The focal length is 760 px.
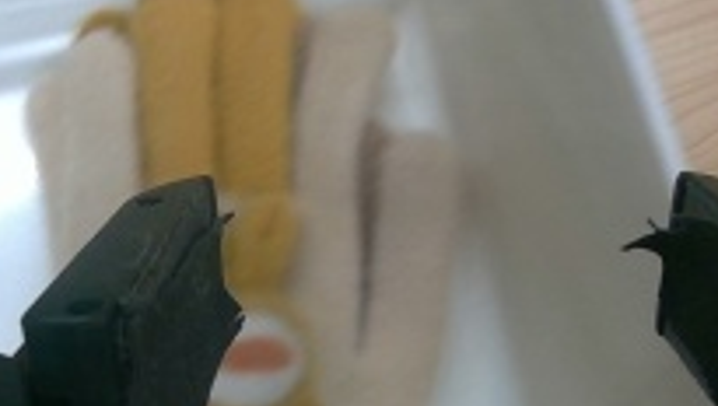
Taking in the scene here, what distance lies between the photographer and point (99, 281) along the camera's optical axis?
0.08 metres

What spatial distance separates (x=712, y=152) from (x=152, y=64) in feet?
0.55

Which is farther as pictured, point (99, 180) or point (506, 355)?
point (506, 355)

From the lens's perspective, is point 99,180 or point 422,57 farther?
point 422,57

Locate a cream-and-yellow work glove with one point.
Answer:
(250, 281)

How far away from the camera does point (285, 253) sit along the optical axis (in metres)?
0.18

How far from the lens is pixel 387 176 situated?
7.80 inches

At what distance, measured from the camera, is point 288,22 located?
197 mm

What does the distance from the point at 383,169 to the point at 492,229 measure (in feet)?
0.14

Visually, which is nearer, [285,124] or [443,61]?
[285,124]

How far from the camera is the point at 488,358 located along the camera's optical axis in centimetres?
21.1

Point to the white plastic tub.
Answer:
(635, 71)

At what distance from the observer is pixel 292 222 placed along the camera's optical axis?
0.18 m

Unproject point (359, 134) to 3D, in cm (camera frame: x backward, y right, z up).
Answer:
(-19.8, 0.0, 1.7)

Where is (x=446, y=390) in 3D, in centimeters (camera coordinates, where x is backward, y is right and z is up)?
(-20.7, 2.4, -5.2)

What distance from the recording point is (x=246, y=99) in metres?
0.19

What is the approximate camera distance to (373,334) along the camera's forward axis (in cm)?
19.0

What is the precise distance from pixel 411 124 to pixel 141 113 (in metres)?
0.08
